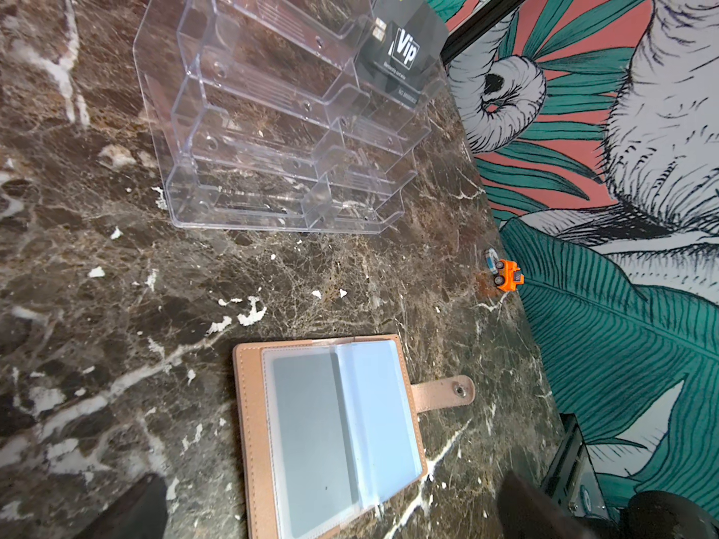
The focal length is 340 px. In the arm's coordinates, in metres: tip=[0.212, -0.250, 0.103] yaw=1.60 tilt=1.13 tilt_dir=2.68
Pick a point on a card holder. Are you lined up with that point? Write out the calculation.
Card holder: pixel (329, 449)
Going straight down, the gripper lands at: (186, 485)
Offset right in the image ≈ 0.079 m
Offset up in the image ≈ 0.017 m
Image right, in the arm's axes = (cos(yaw), sin(yaw)) = (cos(1.60), sin(1.60)) = (-0.029, 1.000)
Image up, in the arm's axes = (-sin(yaw), cos(yaw)) = (-1.000, -0.029)
Move = offset right * image right + offset up * image up = 0.079 * (-0.029, 1.000) + 0.017 * (-1.000, -0.029) = (-0.019, 0.079) m
Target = tip + move = (0.212, -0.250) + (-0.019, 0.079) = (0.193, -0.171) m
Distance to move = sqrt((-0.019)^2 + 0.079^2) = 0.081 m
Lined up (within 0.02 m)? 0.081 >= 0.02, so no
